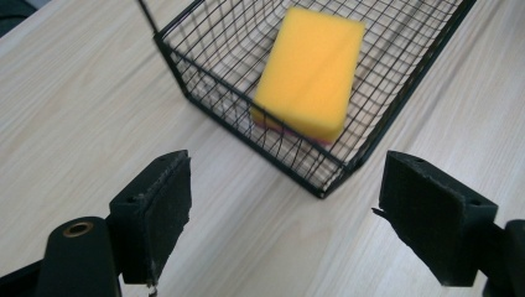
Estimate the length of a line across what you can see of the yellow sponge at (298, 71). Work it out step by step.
Actual size ≈ 6.6 cm
Endpoints: (266, 64), (350, 84)
Apparent size = √((350 - 266)² + (84 - 64)²) = 86 px
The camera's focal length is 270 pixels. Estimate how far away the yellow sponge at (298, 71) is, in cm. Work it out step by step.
Depth = focal length · actual size / apparent size = 270 · 6.6 / 86 = 20.7 cm
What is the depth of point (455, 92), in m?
0.24
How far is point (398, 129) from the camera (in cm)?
22.7
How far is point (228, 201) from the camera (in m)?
0.21
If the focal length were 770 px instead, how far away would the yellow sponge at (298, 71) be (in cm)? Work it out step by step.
Depth = focal length · actual size / apparent size = 770 · 6.6 / 86 = 59.1 cm
